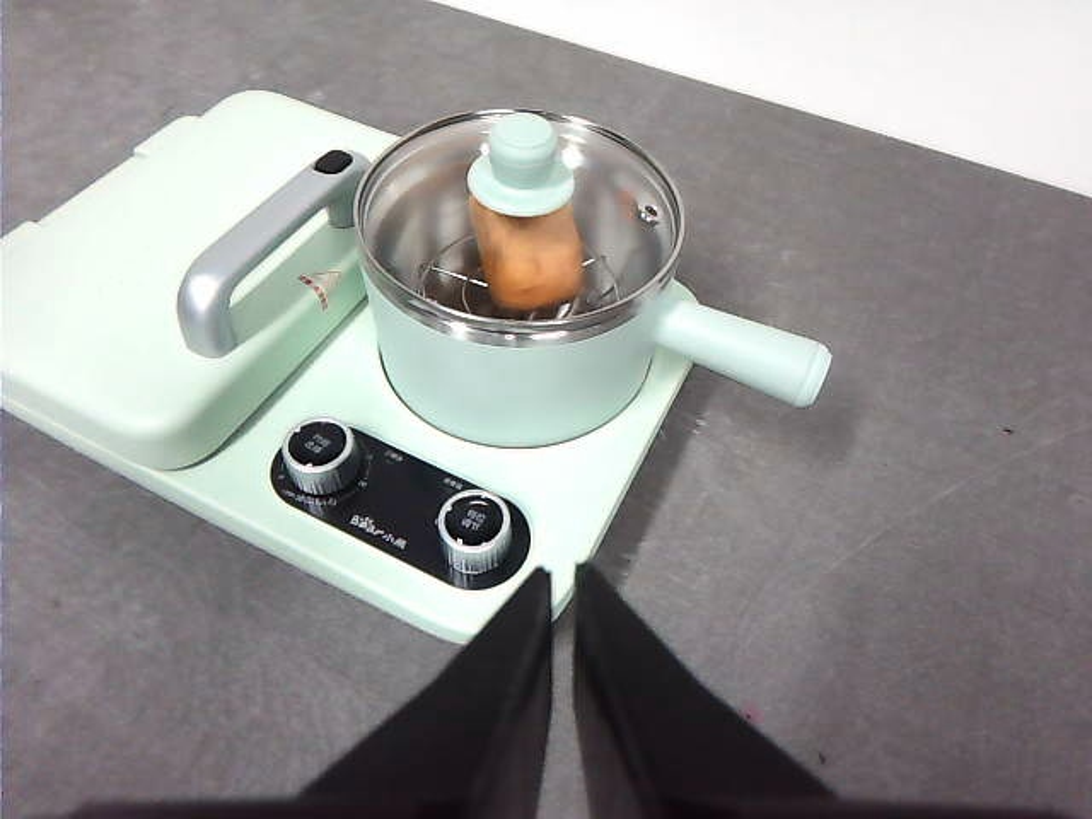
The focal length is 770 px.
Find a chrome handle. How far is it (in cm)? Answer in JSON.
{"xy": [239, 273], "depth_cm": 36.2}
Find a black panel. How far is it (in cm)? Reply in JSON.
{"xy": [401, 504], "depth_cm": 36.7}
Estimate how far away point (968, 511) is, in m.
0.448
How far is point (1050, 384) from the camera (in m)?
0.512
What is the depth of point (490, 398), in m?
0.361
